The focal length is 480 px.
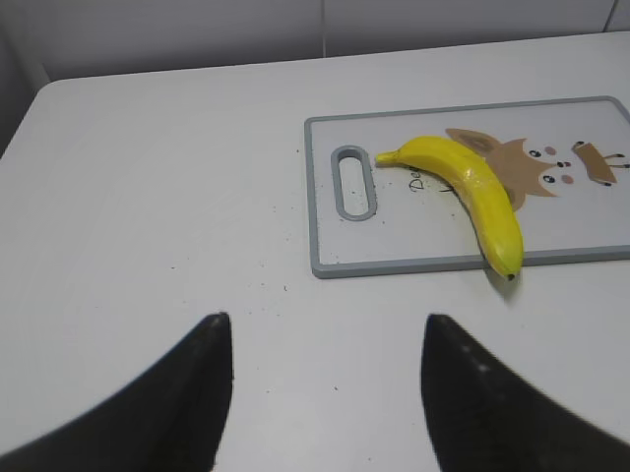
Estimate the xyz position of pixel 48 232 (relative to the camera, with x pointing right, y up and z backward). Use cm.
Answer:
(-26.6, -1.3, -48.6)

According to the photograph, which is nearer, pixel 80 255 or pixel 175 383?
pixel 175 383

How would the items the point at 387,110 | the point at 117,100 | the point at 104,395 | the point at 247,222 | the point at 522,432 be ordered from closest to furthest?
the point at 522,432
the point at 104,395
the point at 247,222
the point at 387,110
the point at 117,100

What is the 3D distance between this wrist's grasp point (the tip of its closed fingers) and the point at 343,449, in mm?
250

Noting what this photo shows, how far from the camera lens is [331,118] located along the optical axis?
0.583 m

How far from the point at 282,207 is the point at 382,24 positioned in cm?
36.0

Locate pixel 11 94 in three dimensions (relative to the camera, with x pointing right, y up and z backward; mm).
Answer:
(-436, 179, -700)

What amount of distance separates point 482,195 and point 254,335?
0.776ft

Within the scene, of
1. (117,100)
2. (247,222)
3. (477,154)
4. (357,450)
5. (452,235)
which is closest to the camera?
(357,450)

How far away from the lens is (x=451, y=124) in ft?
1.848

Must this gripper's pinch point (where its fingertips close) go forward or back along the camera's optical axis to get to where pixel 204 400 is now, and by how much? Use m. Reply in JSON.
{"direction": "back", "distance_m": 0.025}

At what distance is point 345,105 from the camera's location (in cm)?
60.3

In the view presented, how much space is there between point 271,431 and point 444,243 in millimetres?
221

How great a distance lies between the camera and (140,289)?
1.424ft

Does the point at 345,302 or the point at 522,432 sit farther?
the point at 345,302

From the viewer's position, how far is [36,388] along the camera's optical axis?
14.86 inches

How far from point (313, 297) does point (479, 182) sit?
0.187 meters

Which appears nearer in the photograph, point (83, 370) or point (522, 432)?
point (522, 432)

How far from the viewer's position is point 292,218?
48.1 centimetres

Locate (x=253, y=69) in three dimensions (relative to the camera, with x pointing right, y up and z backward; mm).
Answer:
(-86, 208, -670)

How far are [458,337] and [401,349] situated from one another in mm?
292

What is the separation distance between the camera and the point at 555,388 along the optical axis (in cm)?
35.7

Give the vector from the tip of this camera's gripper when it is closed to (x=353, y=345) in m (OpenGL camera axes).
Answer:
(0.028, -0.069, -0.266)

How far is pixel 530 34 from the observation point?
2.367 ft

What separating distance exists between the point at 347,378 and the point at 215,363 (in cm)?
28.6

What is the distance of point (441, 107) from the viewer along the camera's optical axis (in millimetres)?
589

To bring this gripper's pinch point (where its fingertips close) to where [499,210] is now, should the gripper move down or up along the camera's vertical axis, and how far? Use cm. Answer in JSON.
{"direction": "up", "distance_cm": 3.9}
